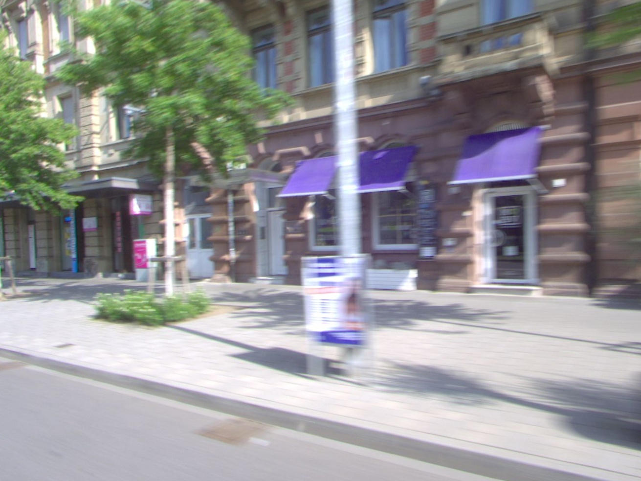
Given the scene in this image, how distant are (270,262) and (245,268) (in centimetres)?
86

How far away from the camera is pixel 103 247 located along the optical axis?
20422mm

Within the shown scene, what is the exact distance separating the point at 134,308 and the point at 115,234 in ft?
41.3

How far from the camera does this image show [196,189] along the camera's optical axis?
56.5ft

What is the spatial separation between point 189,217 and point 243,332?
1034cm

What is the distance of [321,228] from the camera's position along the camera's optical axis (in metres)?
14.2

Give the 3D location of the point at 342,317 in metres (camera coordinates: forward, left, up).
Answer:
(4.82, -0.23, -0.75)

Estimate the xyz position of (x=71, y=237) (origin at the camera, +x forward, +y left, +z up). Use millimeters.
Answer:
(22605, 10922, 106)

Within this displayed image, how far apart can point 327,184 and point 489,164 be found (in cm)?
440

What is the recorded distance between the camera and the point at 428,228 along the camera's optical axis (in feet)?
38.3

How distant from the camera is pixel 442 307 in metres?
9.10

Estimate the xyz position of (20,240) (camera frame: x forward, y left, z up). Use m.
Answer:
(24.64, 14.21, -0.06)

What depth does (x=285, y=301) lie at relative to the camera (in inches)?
430

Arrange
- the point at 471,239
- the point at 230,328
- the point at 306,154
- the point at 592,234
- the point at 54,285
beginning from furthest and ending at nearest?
the point at 54,285, the point at 306,154, the point at 471,239, the point at 592,234, the point at 230,328

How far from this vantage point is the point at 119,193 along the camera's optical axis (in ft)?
61.7

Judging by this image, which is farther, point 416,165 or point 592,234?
point 416,165

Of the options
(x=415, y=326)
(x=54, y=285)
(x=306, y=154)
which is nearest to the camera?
(x=415, y=326)

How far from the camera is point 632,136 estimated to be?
8822mm

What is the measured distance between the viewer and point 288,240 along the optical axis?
14555 millimetres

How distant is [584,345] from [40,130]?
14.9 metres

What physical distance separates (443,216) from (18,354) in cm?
855

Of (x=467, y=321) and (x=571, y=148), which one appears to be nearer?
(x=467, y=321)

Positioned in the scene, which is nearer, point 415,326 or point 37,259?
point 415,326
